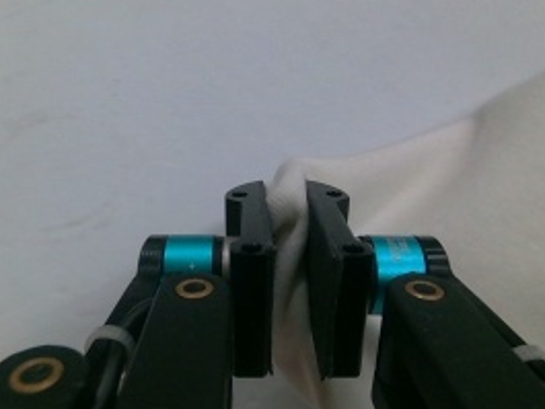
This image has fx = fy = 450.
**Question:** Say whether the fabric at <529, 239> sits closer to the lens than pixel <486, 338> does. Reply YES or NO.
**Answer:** NO

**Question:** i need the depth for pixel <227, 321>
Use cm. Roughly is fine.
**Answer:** Close to 6 centimetres.

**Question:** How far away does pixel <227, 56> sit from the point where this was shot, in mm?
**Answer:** 191 millimetres from the camera.

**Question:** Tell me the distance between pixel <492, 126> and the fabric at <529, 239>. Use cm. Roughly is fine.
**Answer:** approx 5 centimetres

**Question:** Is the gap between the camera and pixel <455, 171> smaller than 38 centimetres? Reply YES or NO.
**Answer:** YES

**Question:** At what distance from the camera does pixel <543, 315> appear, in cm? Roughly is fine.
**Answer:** Its depth is about 13 centimetres.

